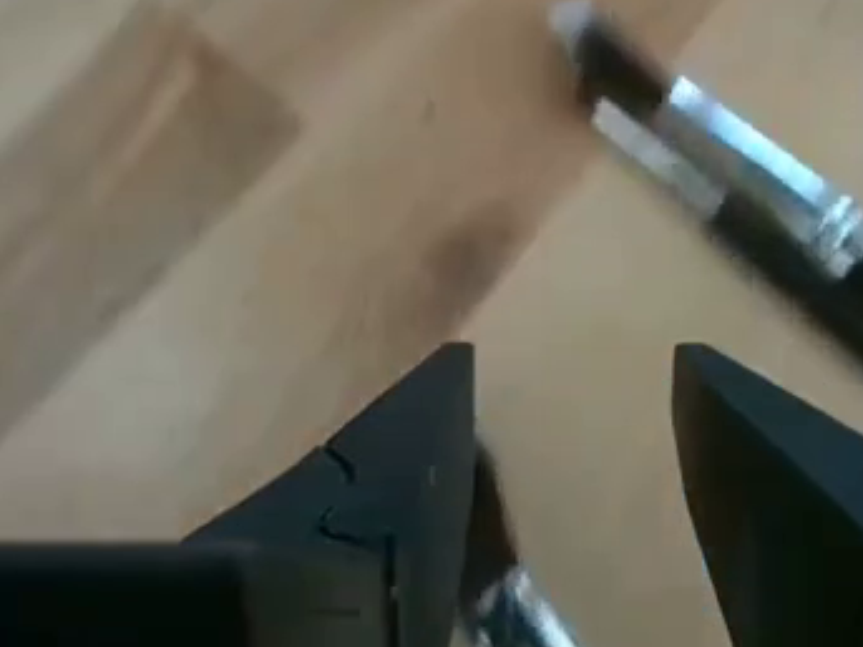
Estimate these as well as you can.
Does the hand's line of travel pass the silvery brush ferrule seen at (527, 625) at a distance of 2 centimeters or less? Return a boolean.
False
